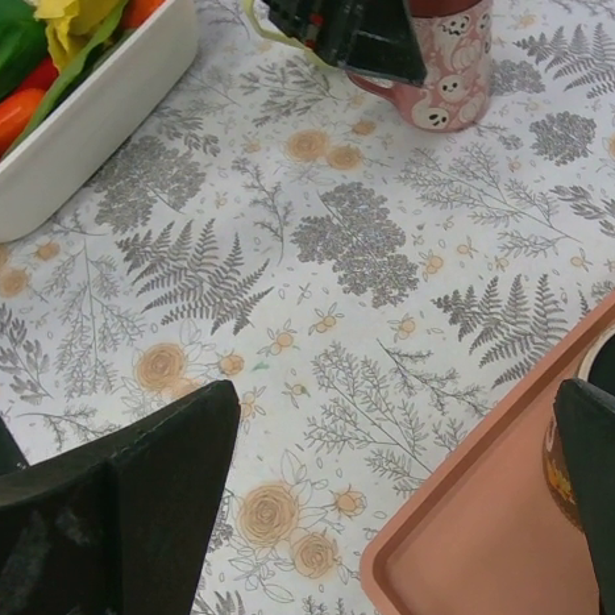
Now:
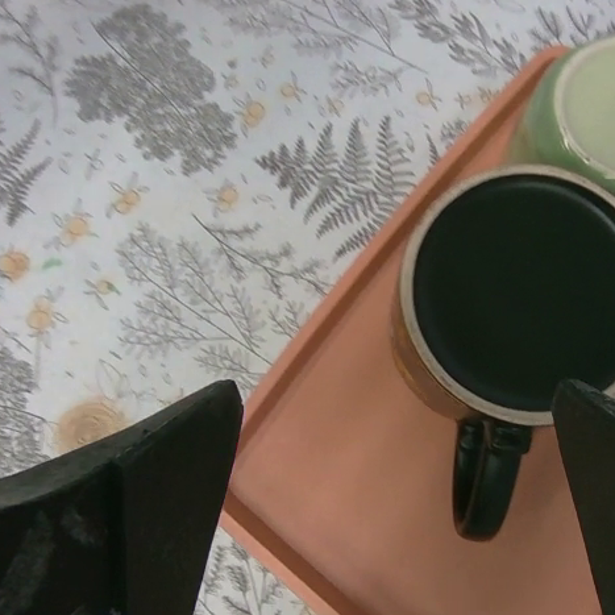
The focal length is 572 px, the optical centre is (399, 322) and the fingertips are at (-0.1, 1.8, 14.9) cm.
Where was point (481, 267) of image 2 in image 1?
out of view
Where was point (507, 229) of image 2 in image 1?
out of view
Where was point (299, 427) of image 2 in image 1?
[452, 531]
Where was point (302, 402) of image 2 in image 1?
[456, 508]
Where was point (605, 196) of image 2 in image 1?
out of view
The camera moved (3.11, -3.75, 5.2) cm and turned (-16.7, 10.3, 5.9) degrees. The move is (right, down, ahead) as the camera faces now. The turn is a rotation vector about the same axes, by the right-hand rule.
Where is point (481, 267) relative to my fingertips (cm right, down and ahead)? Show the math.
Same point in image 1: out of view, so can't triangulate
Depth by eye ≈ 21.7 cm
Right of the camera = (x - centre x) × depth / focal length = (481 - 399) × 21.7 / 572 = 3.1 cm
Down from the camera = (y - centre y) × depth / focal length = (267 - 322) × 21.7 / 572 = -2.1 cm
Offset = (right, down, depth) - fingertips = (3.1, -2.1, 21.7) - (-0.1, 1.8, 14.9) = (3.2, -3.9, 6.8) cm
Would the fingertips close on that exact spot? no
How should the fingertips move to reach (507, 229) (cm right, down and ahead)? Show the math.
Same point in image 1: out of view, so can't triangulate
Depth by eye ≈ 22.0 cm
Right of the camera = (x - centre x) × depth / focal length = (507 - 399) × 22.0 / 572 = 4.2 cm
Down from the camera = (y - centre y) × depth / focal length = (229 - 322) × 22.0 / 572 = -3.6 cm
Offset = (right, down, depth) - fingertips = (4.2, -3.6, 22.0) - (-0.1, 1.8, 14.9) = (4.3, -5.4, 7.1) cm
Would the fingertips close on that exact spot? no
